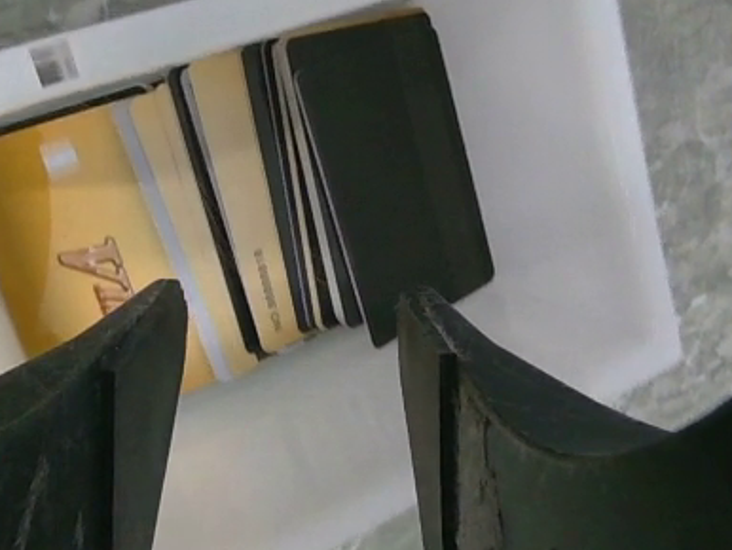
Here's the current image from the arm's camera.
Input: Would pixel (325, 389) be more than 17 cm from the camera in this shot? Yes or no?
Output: Yes.
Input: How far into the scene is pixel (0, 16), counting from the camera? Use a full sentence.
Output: Along the camera's viewing axis, pixel (0, 16) is 18.6 cm out.
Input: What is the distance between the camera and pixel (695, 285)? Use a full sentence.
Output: The camera's distance to pixel (695, 285) comes out to 31.1 cm.
